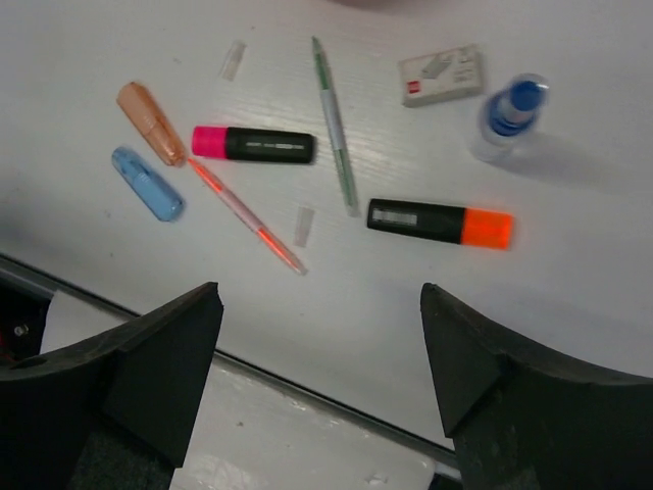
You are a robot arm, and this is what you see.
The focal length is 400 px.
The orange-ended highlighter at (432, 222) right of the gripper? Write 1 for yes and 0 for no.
1

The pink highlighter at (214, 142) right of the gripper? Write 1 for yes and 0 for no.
0

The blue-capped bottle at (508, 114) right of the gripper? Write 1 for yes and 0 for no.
1

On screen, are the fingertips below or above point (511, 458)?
above

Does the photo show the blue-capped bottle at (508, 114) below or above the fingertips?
above

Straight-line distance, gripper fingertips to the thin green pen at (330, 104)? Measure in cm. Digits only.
21.0

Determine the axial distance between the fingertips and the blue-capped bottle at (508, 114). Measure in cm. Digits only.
8.2

